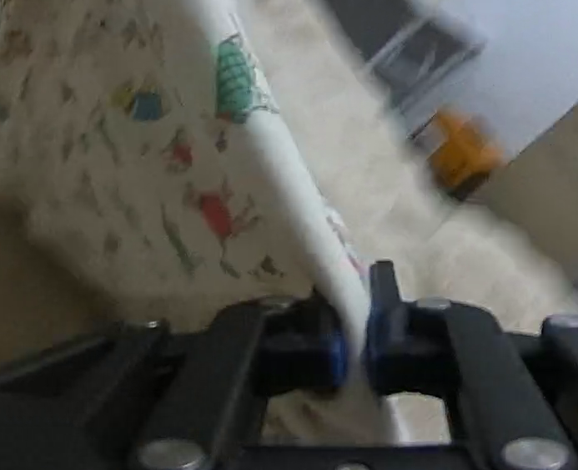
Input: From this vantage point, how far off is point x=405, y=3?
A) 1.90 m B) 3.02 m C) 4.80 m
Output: A)
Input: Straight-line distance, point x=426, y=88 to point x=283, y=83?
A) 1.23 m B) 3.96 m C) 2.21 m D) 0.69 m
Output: A)
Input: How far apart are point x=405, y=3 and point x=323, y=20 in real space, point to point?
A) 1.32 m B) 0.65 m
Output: B)
